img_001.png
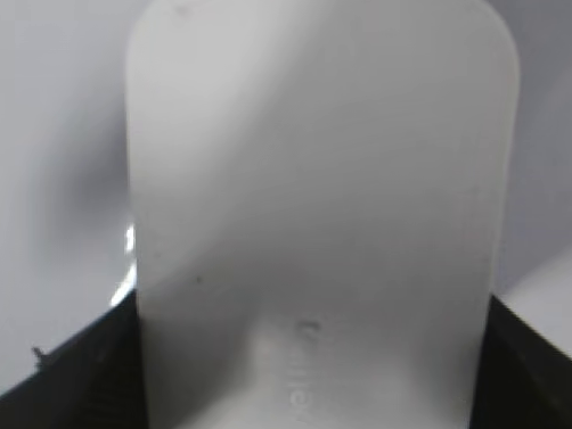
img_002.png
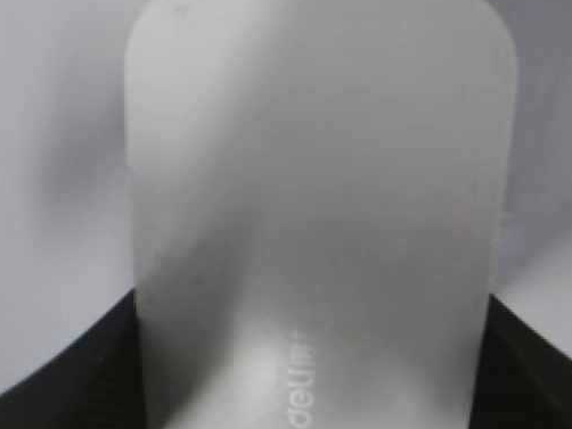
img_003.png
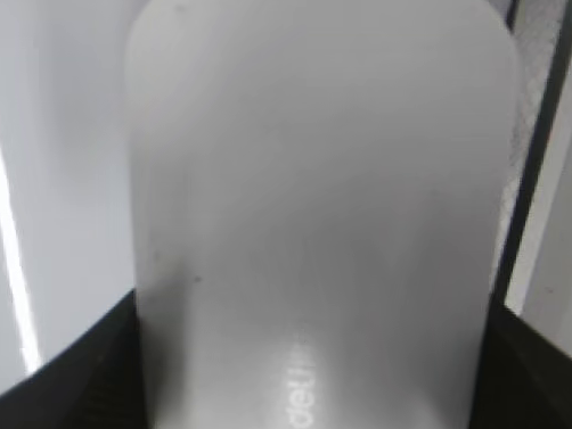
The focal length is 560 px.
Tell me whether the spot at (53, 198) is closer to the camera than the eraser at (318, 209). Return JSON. {"value": false}
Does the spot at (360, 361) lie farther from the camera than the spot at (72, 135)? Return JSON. {"value": false}
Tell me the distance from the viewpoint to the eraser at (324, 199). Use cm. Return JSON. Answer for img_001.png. {"value_cm": 9.0}
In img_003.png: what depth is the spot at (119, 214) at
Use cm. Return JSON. {"value_cm": 14.2}
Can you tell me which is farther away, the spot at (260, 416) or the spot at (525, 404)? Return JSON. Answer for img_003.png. {"value": "spot at (260, 416)"}
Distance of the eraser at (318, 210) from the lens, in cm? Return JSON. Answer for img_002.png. {"value_cm": 9.1}
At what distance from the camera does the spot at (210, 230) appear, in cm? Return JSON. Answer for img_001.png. {"value_cm": 9.3}
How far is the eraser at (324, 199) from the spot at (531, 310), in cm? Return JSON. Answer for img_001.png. {"value_cm": 7.6}
